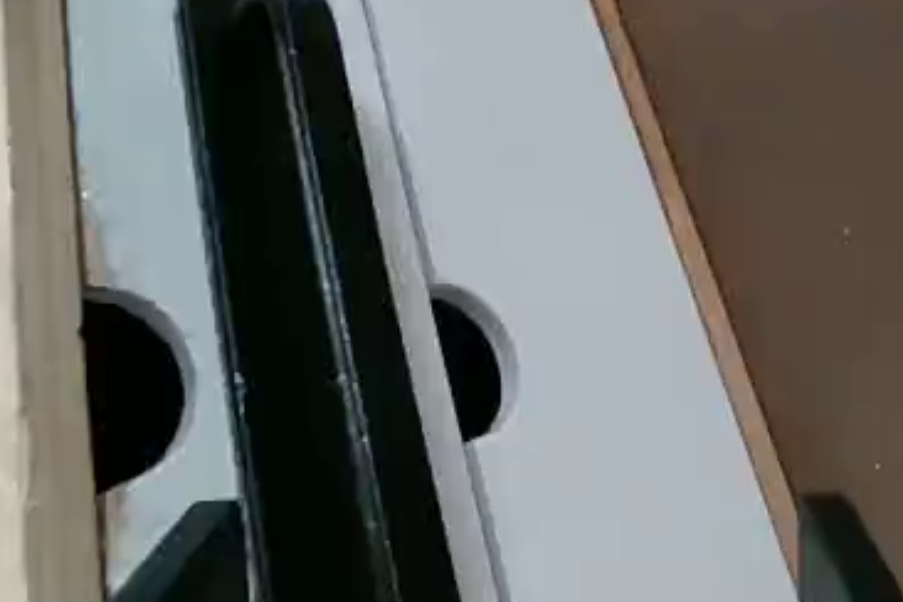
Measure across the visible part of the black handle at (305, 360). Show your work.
Physical span ≈ 3.8 cm
Opposite edges: (224, 375), (404, 342)
Span in pixels = √((404 - 224)² + (375 - 342)²) = 183 px
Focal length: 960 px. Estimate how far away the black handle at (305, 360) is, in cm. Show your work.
Depth = focal length · physical span / span in pixels = 960 · 3.8 / 183 = 19.9 cm
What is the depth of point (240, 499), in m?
0.186
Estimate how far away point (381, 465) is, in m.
0.179
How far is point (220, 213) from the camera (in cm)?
20.9
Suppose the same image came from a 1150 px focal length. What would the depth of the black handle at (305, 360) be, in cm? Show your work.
Depth = focal length · physical span / span in pixels = 1150 · 3.8 / 183 = 23.9 cm
